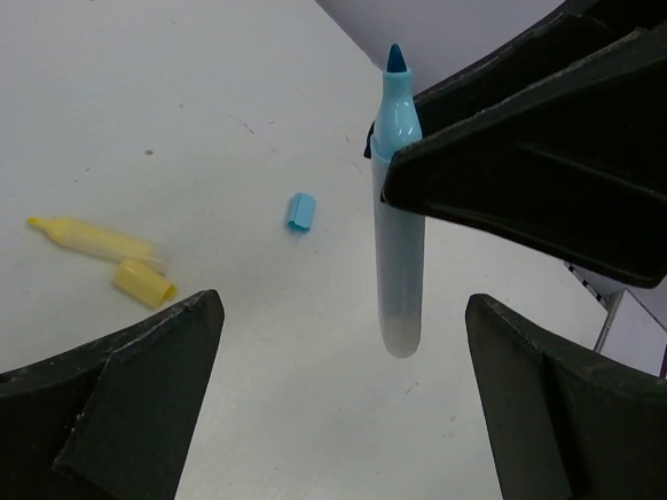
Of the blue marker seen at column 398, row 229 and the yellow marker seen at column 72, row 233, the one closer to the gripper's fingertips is the blue marker.
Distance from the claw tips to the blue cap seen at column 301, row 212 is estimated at 30.5cm.
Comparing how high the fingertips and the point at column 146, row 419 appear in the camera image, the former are higher.
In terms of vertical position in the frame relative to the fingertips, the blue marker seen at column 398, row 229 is further up.
